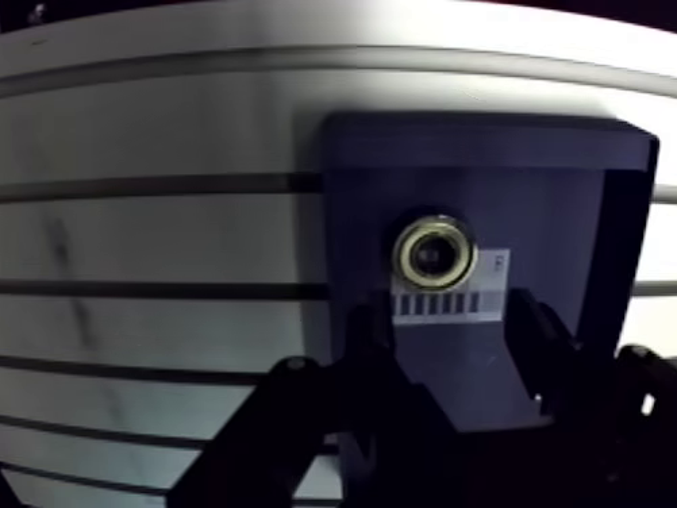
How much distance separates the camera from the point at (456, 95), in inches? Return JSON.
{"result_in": 7.5}
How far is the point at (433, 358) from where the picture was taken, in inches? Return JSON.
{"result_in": 9.2}
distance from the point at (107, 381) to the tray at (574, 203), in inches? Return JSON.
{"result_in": 9.7}
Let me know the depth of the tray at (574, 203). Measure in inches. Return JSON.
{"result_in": 7.9}
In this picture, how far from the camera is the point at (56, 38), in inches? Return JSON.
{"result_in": 7.1}
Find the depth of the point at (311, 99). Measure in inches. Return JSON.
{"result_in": 7.5}
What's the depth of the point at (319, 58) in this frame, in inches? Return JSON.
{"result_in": 7.5}
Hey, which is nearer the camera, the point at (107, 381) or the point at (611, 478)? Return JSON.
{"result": "point at (611, 478)"}
